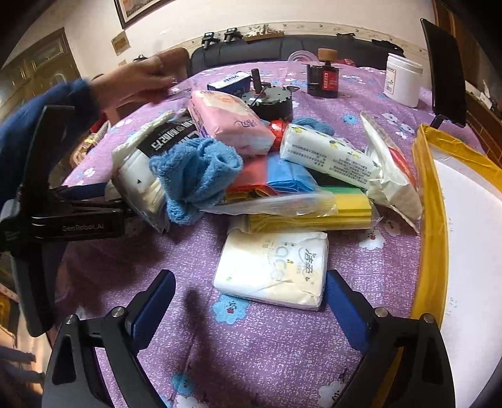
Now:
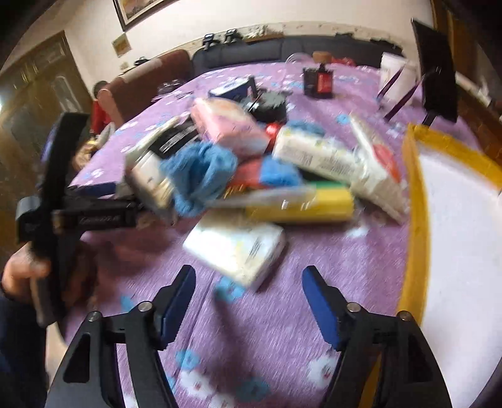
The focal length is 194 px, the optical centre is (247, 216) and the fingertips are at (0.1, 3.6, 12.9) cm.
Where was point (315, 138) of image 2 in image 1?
[327, 137]
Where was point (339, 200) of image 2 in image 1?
[358, 207]
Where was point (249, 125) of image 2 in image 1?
[253, 121]
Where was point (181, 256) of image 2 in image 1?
[176, 268]
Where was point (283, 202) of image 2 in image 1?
[295, 209]
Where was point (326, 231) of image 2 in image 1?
[341, 242]
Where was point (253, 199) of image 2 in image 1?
[261, 204]
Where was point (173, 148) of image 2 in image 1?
[166, 146]
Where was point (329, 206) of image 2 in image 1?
[347, 214]
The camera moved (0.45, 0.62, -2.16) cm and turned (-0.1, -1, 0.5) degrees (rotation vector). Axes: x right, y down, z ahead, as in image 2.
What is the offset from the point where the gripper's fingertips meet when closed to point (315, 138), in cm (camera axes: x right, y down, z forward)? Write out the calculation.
Match in image 1: (327, 137)
Lens distortion: too large to triangulate
Depth ≈ 14.8 cm
Right of the camera ≈ 5.8 cm
Down from the camera ≈ -6.7 cm
Offset = (right, down, depth) - fingertips = (5.8, -6.7, 14.8) - (0.1, 3.6, 12.9) = (5.7, -10.3, 1.9) cm
Would closing now pinch that exact spot? no
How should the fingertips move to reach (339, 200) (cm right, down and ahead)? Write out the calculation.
Match in image 1: (358, 207)
Lens distortion: too large to triangulate
Depth ≈ 13.2 cm
Right of the camera ≈ 6.8 cm
Down from the camera ≈ -1.2 cm
Offset = (right, down, depth) - fingertips = (6.8, -1.2, 13.2) - (0.1, 3.6, 12.9) = (6.7, -4.8, 0.3) cm
Would closing now pinch that exact spot? no
